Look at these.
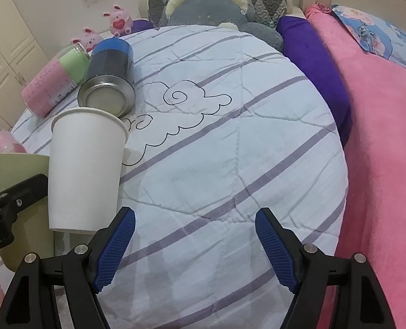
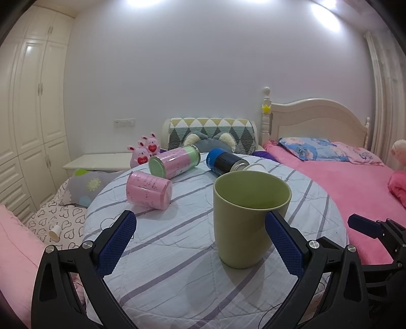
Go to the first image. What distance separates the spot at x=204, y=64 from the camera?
8.6 inches
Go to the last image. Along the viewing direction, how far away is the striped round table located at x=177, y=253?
6.9 inches
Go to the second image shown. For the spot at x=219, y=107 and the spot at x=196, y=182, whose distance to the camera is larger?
The spot at x=219, y=107
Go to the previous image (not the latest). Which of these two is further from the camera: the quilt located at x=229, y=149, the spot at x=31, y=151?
The spot at x=31, y=151
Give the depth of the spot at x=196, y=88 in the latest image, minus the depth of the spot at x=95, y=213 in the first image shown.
42.3 inches
